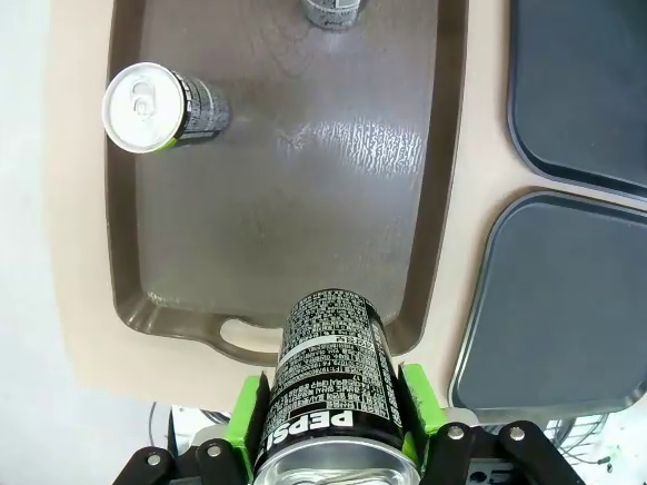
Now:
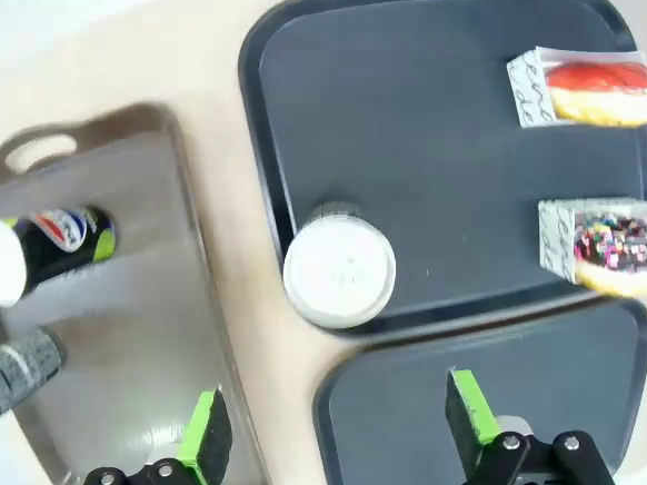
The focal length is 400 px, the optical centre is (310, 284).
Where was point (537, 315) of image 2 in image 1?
[642, 210]
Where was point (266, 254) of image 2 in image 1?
[491, 80]
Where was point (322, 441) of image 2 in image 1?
[478, 272]
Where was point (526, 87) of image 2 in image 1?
out of view
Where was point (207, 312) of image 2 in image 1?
[425, 111]
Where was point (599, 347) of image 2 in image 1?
out of view
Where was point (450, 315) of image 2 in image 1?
[597, 184]
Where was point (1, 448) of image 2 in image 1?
[39, 259]
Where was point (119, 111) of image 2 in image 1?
out of view
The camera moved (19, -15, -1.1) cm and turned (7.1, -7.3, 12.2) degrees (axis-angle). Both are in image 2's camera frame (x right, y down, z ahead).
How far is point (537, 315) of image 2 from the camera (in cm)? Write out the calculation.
In image 1: (642, 210)
Lens distortion: too large to triangulate
Depth: about 30.6 cm
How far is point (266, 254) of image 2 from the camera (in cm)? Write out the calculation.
In image 1: (491, 80)
Lens distortion: too large to triangulate
Depth: about 30.6 cm
